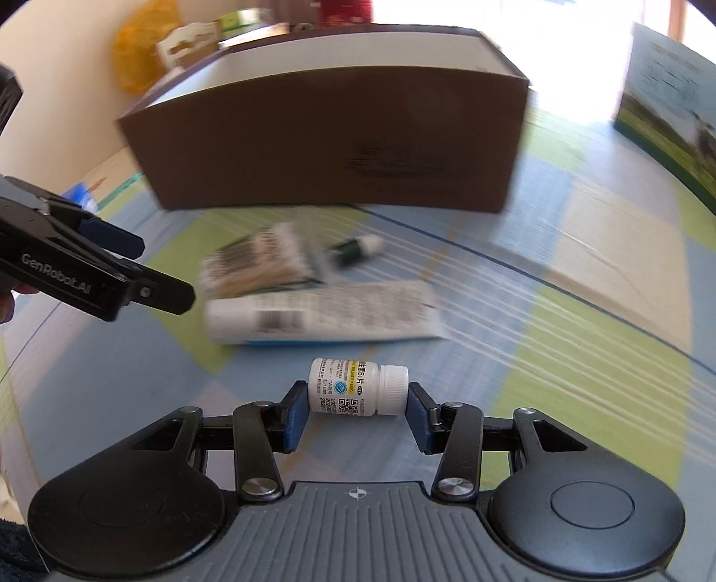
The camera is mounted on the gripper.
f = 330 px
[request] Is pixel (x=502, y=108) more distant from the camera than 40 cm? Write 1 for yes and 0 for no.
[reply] 0
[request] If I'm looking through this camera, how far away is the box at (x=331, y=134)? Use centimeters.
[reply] 21.9 cm
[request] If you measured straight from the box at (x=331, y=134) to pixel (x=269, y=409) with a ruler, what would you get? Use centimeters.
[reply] 19.9 cm
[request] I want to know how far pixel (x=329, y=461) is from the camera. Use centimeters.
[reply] 15.9 cm
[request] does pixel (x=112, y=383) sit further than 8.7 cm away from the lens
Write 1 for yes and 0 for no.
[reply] 1
